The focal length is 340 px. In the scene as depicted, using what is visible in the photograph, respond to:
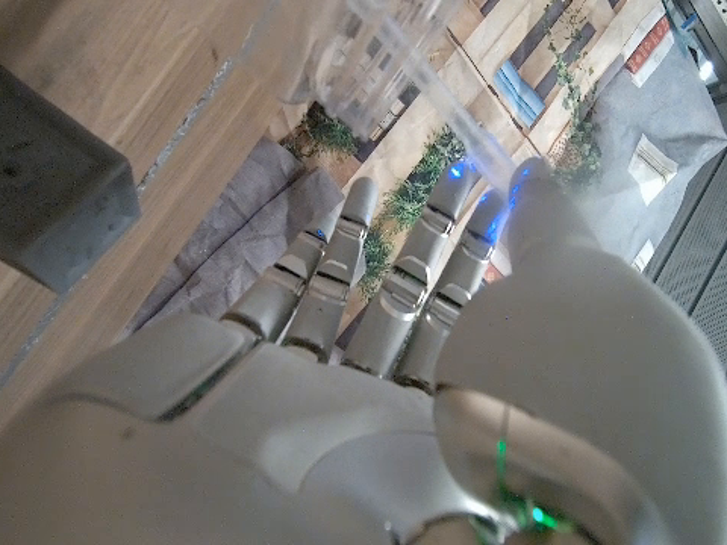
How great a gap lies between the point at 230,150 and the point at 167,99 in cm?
22.0

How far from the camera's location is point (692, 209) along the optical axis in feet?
4.948

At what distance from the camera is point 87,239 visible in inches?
6.47

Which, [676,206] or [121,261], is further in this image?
[676,206]

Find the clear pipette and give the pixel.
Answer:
(458, 117)

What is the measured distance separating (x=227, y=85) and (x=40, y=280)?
258 millimetres

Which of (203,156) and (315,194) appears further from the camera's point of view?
(315,194)

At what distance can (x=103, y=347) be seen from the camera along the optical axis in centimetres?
50.6

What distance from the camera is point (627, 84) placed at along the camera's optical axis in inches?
29.05

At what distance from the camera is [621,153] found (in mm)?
724

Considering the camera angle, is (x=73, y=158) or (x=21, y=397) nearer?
(x=73, y=158)

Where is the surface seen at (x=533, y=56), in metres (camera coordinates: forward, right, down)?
(0.673, 0.347, -0.403)

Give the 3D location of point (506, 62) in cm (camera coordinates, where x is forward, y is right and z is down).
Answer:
(65.6, 28.3, -38.0)

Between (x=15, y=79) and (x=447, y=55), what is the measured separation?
63.7 cm

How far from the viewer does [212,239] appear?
57.7cm

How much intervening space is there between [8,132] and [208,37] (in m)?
0.169

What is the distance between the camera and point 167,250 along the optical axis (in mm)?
503

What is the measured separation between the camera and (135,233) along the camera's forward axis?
1.194 ft
